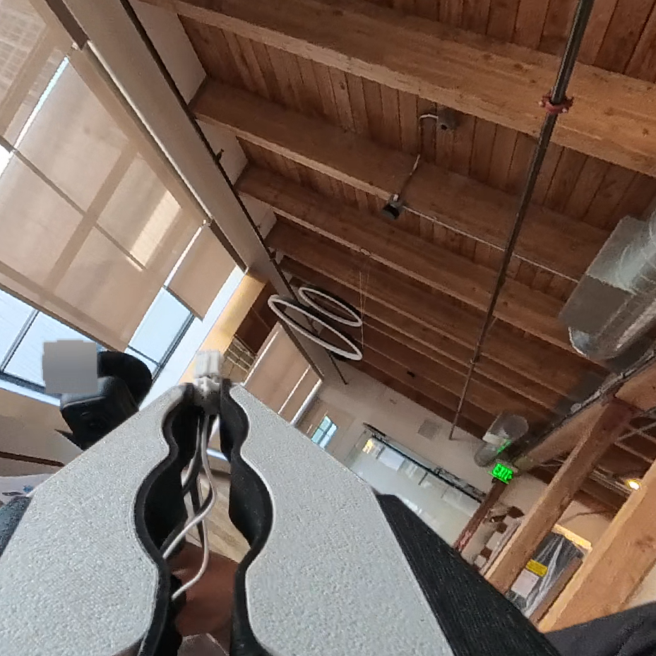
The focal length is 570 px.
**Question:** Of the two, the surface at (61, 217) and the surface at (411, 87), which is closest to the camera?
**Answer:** It looks like the surface at (411, 87) is nearer.

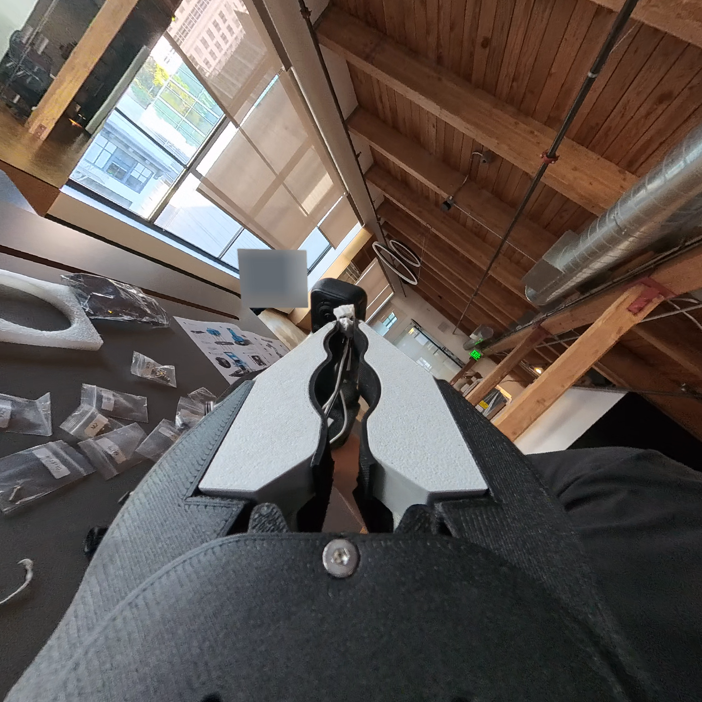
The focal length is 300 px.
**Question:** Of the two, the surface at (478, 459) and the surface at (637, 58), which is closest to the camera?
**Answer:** It looks like the surface at (478, 459) is nearer.

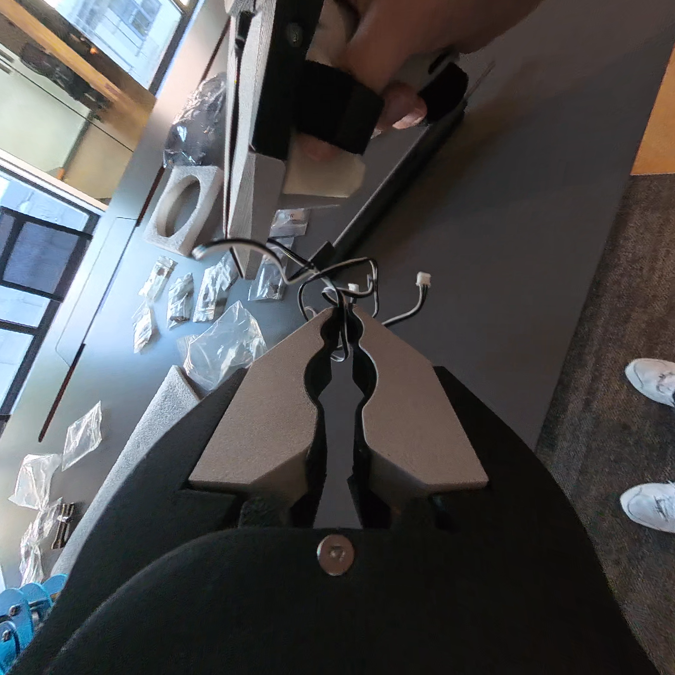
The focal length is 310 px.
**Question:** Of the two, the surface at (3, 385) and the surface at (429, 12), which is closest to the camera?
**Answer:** It looks like the surface at (429, 12) is nearer.

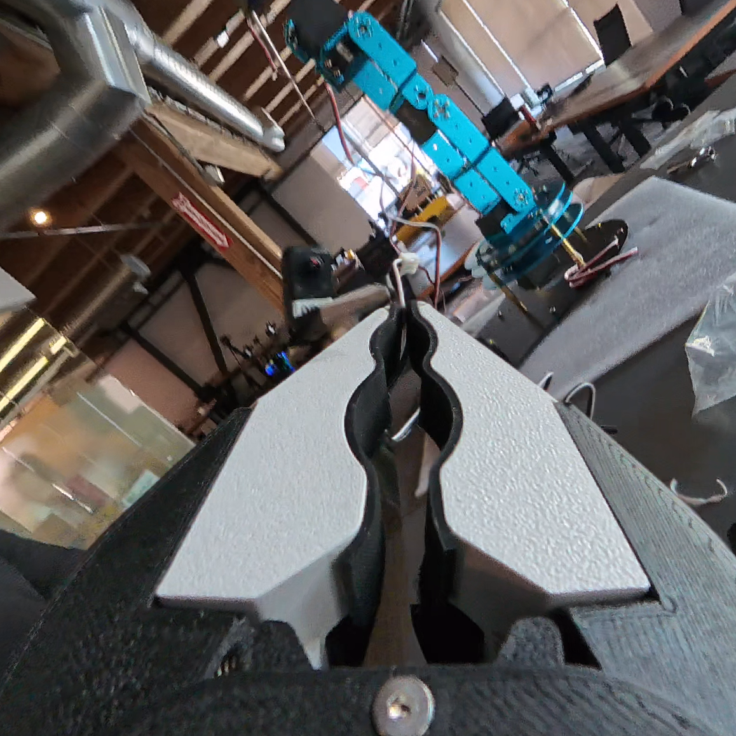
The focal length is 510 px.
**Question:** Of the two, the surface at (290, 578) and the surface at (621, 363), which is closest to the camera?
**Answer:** It looks like the surface at (290, 578) is nearer.

